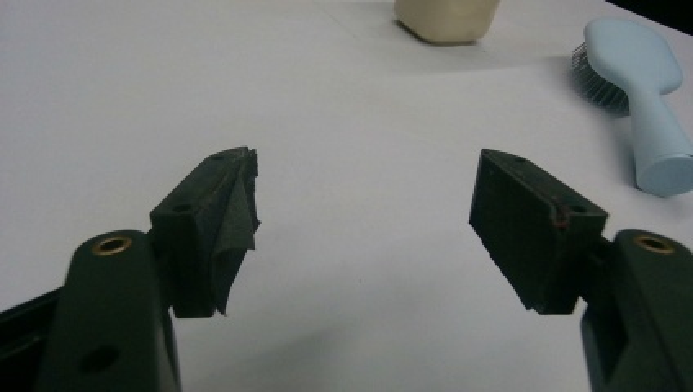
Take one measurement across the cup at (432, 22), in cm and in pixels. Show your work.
Physical size ~ 8.8 cm
Endpoints: (399, 22), (491, 22)
Apparent size = 491 - 399 = 92 px
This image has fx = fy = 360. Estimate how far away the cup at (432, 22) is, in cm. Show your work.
Distance = focal length * physical size / apparent size = 360 * 8.8 / 92 = 34.4 cm
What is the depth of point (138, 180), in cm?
16.7
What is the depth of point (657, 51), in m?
0.30
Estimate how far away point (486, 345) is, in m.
0.13
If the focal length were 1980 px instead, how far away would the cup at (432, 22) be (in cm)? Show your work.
Distance = focal length * physical size / apparent size = 1980 * 8.8 / 92 = 189.4 cm
